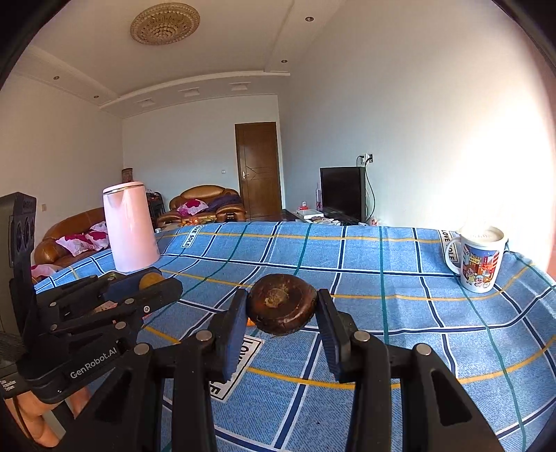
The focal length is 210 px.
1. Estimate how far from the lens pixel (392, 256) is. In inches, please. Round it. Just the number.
14
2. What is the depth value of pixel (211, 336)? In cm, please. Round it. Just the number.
7
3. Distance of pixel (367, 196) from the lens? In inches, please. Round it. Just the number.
65
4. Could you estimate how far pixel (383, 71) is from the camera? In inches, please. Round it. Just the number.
42
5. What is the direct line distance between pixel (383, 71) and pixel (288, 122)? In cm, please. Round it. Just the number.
271
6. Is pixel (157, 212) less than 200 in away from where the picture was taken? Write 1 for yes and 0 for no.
1
